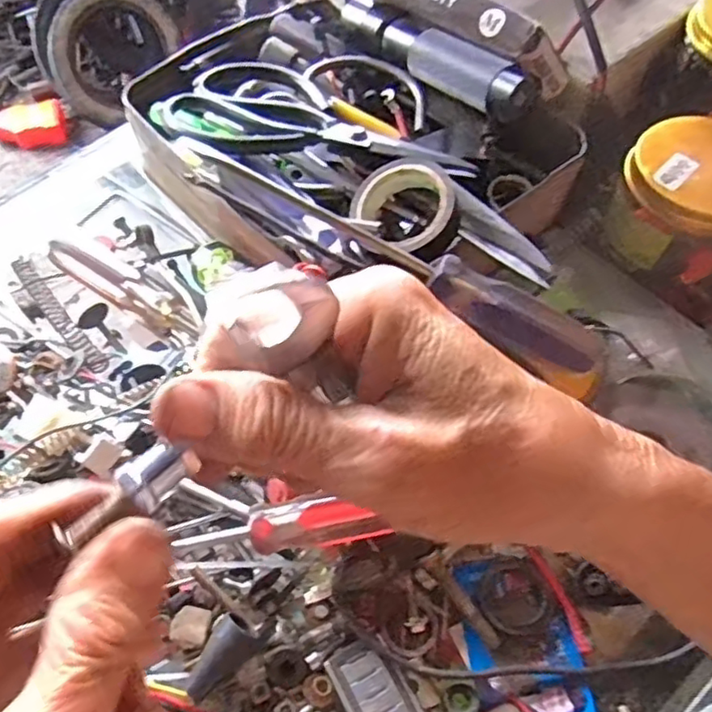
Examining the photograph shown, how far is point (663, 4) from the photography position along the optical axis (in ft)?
1.54

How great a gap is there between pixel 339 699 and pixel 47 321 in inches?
11.07

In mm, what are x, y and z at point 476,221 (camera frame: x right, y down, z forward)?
(63, -71, 367)

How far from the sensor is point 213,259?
386 mm

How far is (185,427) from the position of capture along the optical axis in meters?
0.15

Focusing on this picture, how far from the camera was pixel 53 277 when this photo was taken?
414 millimetres

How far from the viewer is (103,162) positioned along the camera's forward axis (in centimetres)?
47.2

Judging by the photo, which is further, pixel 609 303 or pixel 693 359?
pixel 609 303

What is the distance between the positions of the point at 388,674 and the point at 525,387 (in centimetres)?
19.5

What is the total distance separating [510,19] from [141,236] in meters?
0.25

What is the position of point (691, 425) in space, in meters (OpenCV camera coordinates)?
(0.182, 0.041, 0.376)

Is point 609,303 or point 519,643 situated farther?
point 609,303

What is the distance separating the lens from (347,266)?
35.0 cm

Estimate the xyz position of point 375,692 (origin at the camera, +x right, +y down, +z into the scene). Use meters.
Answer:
(0.008, 0.158, 0.293)

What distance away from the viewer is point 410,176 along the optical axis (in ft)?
1.23

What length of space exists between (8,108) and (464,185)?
1.98 meters

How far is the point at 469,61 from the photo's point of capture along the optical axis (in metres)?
0.40

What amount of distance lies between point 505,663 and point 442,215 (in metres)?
0.22

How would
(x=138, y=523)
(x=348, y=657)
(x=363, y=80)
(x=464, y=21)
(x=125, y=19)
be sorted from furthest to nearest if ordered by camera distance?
(x=125, y=19) → (x=363, y=80) → (x=464, y=21) → (x=348, y=657) → (x=138, y=523)

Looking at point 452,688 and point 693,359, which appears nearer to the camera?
point 452,688

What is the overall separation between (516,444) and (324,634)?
195 millimetres

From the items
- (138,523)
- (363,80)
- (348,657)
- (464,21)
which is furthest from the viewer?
(363,80)

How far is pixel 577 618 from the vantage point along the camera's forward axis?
0.32m
